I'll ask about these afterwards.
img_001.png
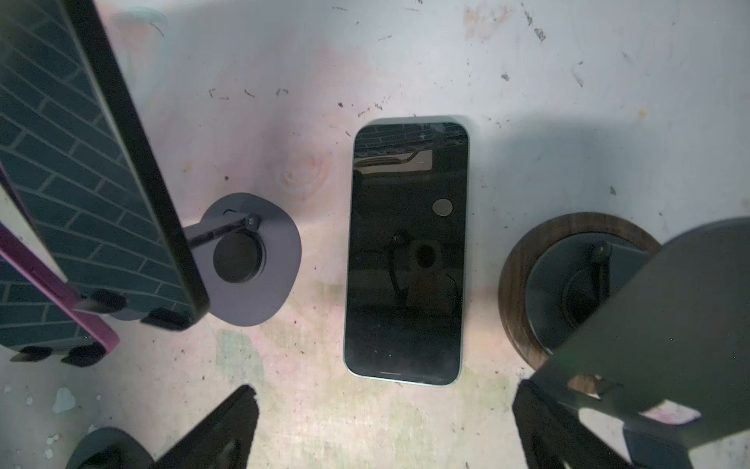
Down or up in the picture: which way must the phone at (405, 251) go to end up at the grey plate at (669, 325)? down
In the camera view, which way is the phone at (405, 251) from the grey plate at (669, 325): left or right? left
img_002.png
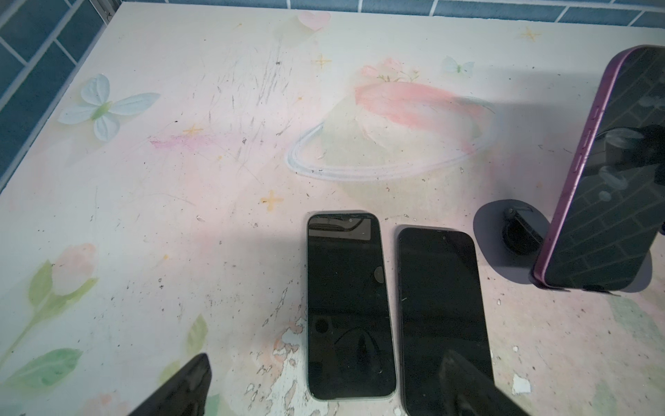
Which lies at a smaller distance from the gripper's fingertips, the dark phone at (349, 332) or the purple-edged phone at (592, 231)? the dark phone
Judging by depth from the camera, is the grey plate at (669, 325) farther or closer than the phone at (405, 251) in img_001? closer
